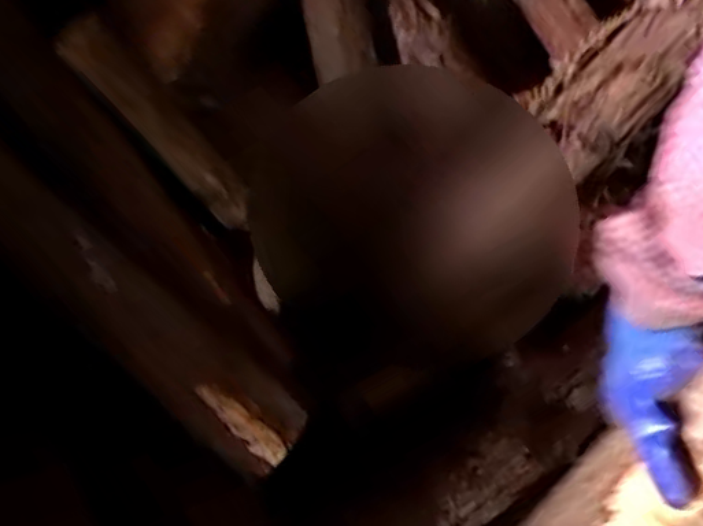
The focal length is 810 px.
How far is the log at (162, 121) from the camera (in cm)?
90.3
